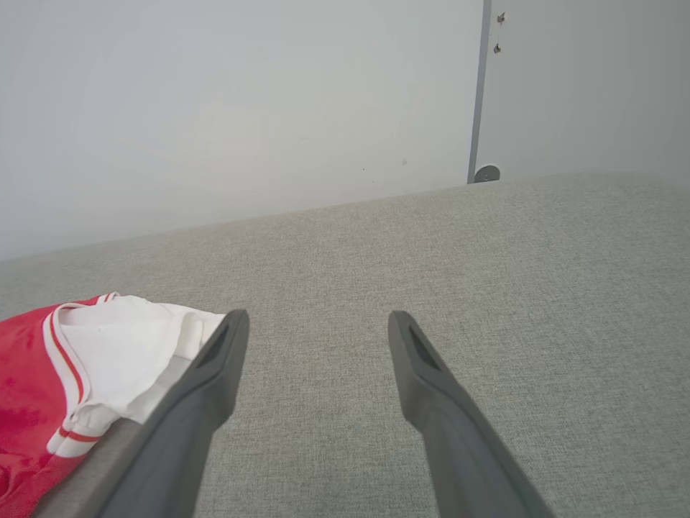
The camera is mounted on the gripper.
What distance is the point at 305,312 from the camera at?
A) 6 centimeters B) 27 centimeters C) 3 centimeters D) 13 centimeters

B

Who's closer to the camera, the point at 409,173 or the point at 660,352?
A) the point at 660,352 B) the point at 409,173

A

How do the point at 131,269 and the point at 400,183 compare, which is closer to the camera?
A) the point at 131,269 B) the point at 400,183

A

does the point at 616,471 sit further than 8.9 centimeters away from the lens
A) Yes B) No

A

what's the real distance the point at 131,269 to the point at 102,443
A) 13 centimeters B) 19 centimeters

B

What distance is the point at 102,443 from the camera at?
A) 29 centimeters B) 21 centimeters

B

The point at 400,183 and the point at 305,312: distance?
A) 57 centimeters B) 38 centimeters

B

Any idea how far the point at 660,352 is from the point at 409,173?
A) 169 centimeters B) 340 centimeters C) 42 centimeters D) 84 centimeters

C

